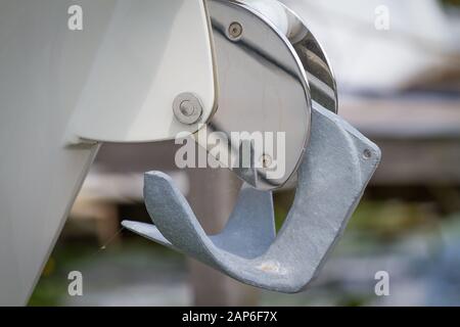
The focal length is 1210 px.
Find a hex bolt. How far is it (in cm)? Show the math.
Location: (187, 108)
Opposite edges: (182, 93), (192, 124)
Span in the image = sqrt((192 - 182)^2 + (124 - 93)^2) = 33 px
Actual span: about 3.2 cm
Depth = focal length * actual span / span in the image = 1210 * 3.2 / 33 = 117.3 cm
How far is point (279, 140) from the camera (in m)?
1.201
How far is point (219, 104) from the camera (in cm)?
121.5
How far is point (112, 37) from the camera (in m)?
1.223
